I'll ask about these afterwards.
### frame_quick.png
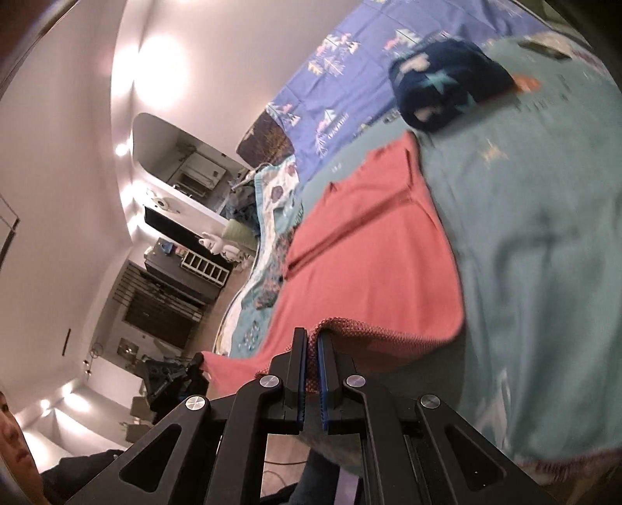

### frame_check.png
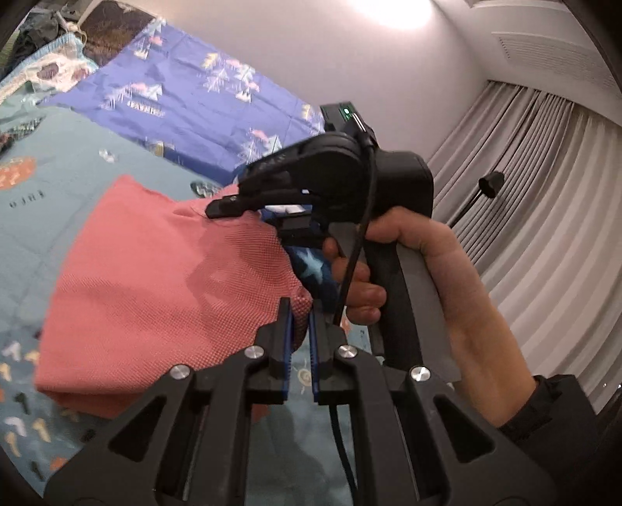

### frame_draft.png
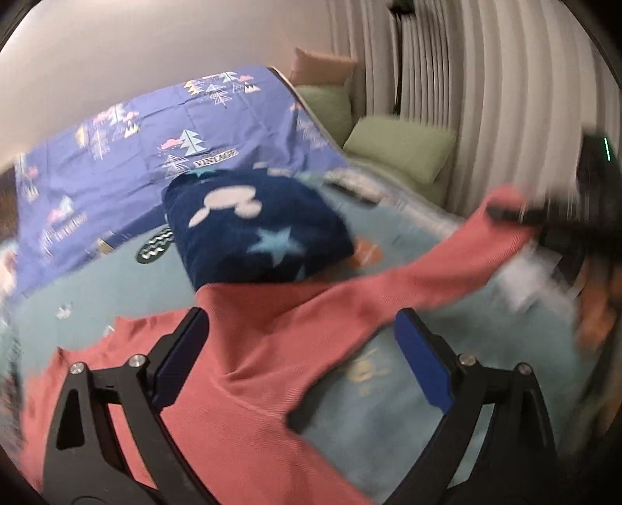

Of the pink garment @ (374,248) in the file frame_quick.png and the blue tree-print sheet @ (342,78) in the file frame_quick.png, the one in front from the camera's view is the pink garment.
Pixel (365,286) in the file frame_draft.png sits 24.7cm from the camera.
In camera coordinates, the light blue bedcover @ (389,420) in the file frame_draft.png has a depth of 16.0cm.
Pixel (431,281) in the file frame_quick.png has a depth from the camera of 21.2cm.
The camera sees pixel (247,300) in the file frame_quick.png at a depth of 102.4cm.
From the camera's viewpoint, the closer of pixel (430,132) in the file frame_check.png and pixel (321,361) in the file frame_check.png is pixel (321,361) in the file frame_check.png.
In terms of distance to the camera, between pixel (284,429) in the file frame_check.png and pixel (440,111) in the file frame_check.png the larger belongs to pixel (440,111) in the file frame_check.png.
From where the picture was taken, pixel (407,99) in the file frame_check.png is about 129.3cm away.
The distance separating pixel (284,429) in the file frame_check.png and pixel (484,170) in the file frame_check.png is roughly 165.8cm.
